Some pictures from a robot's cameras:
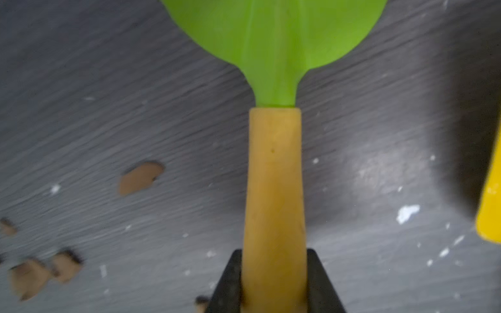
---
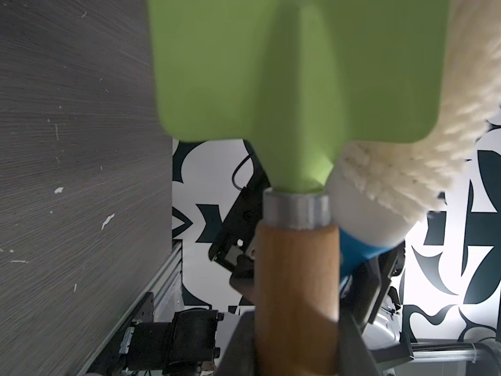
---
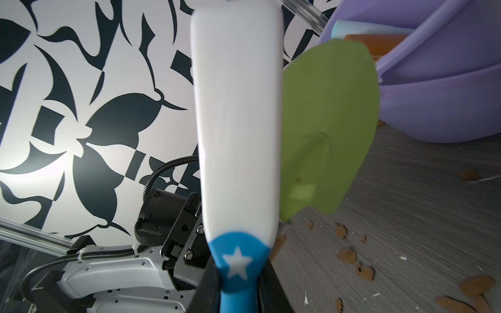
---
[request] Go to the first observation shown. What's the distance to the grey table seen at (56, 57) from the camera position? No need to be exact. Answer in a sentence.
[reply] The grey table seen at (56, 57) lies at roughly 4 inches from the camera.
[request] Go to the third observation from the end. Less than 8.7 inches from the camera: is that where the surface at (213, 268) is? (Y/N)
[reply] Y
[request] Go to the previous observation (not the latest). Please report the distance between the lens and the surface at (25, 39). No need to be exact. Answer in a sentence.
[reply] From the look of it, the surface at (25, 39) is 11 inches from the camera.
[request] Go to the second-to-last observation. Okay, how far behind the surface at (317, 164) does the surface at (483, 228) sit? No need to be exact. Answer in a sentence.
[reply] Along the optical axis, the surface at (483, 228) lies beyond the surface at (317, 164) by 28 inches.
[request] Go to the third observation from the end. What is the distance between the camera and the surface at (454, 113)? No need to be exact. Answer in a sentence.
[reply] The surface at (454, 113) appears at a camera distance of 3 inches.
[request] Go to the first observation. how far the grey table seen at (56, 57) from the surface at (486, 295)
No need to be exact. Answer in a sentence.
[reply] The distance separating the grey table seen at (56, 57) and the surface at (486, 295) is roughly 9 inches.
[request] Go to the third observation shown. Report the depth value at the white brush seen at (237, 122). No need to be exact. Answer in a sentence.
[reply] The white brush seen at (237, 122) appears at a camera distance of 2 inches.
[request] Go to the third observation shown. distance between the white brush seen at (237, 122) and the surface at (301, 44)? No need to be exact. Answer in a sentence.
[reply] The white brush seen at (237, 122) and the surface at (301, 44) sit about 26 inches from each other.
